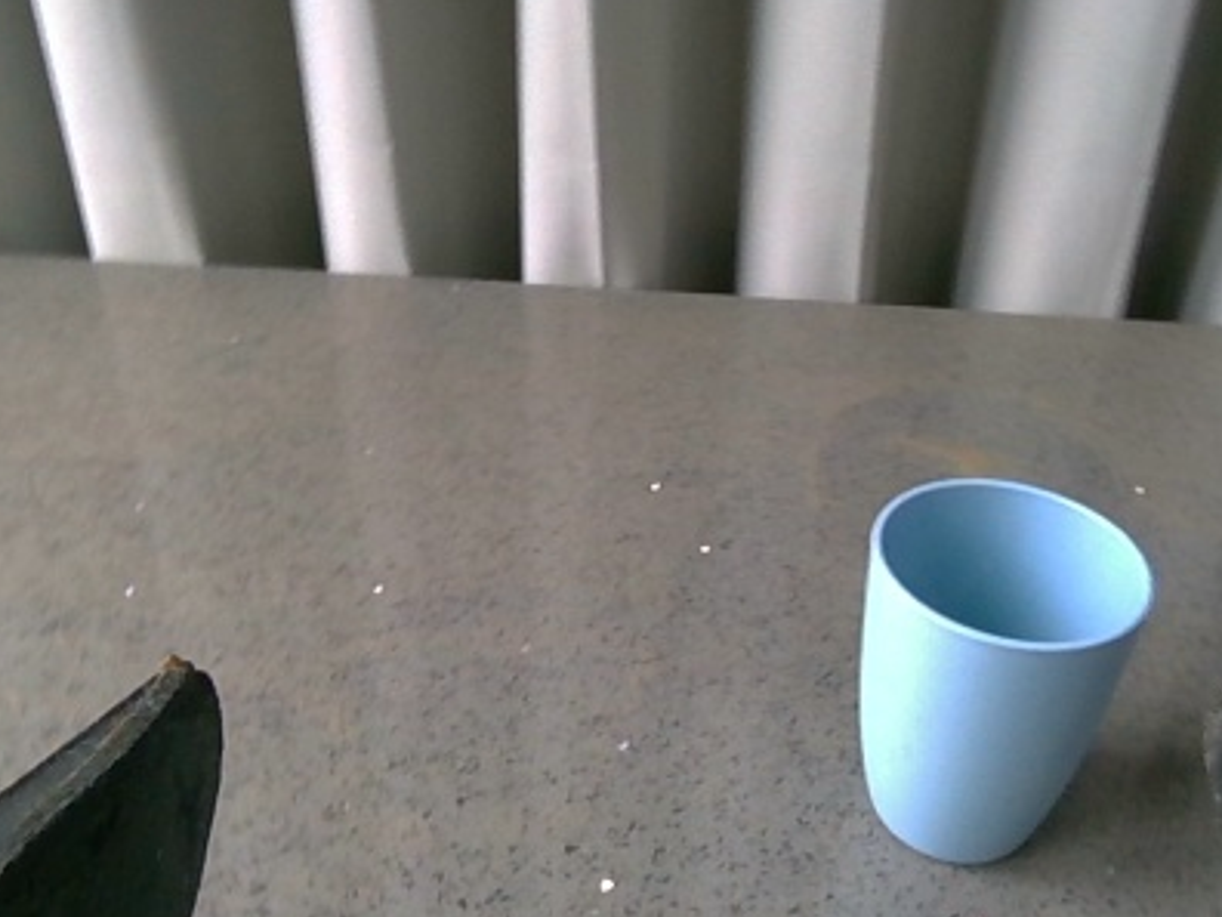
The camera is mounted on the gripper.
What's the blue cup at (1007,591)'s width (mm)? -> Just about 69 millimeters.
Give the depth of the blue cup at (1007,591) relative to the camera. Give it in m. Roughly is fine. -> 0.39 meters or so.
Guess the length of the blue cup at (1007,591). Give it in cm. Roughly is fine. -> 12 centimeters, roughly.
